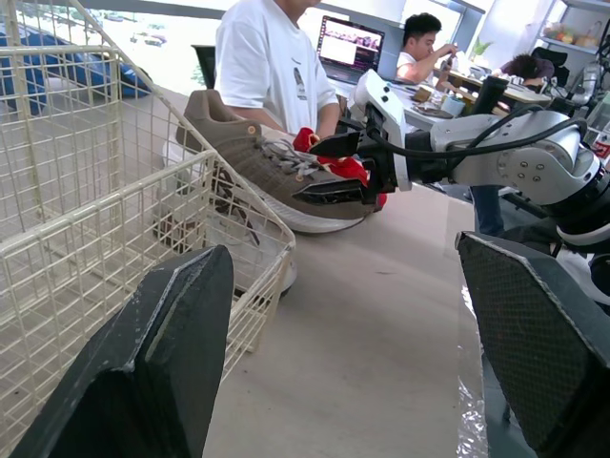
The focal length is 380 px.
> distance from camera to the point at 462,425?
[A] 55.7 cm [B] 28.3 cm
[B]
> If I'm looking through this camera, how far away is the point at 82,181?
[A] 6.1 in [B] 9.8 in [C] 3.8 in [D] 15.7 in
[D]
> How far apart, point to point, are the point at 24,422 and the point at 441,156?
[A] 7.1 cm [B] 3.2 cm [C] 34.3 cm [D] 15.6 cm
[C]
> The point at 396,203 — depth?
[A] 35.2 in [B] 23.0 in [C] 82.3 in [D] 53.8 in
[B]
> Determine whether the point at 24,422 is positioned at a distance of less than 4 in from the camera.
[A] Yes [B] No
[B]
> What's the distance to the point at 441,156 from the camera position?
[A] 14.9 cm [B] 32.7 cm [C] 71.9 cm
[B]
